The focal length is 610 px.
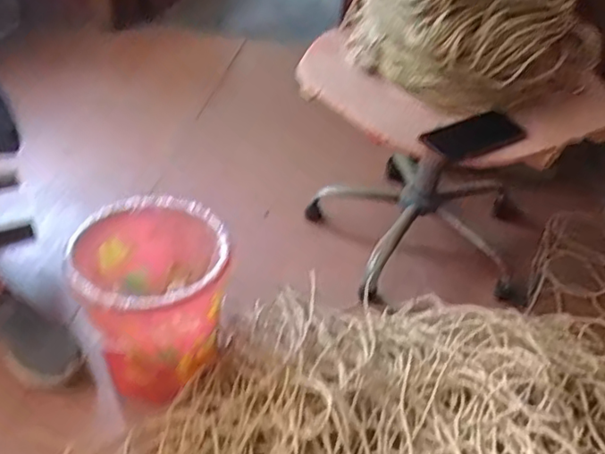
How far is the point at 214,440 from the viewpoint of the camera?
89.8cm

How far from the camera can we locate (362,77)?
40.43 inches

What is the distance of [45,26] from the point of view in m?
2.00

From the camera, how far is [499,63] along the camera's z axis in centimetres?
92.5

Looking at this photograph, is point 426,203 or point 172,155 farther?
point 172,155

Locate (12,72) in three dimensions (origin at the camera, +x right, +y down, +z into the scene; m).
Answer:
(-0.981, -0.522, 2.058)

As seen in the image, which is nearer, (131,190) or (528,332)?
(528,332)

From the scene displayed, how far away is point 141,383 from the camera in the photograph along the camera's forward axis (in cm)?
97.7

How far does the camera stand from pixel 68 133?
2175 millimetres

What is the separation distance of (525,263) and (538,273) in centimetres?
24.1

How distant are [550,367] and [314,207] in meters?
0.64

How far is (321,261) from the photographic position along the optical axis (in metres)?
1.36

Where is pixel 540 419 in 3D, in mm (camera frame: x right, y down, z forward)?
(319, 259, 835)

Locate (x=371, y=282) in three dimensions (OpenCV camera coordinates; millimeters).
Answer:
(131, 106, 1173)

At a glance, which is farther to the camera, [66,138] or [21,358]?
[66,138]

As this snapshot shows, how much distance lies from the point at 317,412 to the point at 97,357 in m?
0.38

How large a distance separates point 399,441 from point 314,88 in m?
0.57

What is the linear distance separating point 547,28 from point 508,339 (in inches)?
18.62

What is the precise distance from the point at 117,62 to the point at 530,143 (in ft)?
5.14

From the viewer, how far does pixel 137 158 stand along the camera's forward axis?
2265mm

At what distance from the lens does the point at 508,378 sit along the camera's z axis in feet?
2.91

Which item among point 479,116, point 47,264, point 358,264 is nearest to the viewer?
point 479,116

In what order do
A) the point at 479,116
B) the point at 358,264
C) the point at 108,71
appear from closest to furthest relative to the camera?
the point at 479,116
the point at 358,264
the point at 108,71
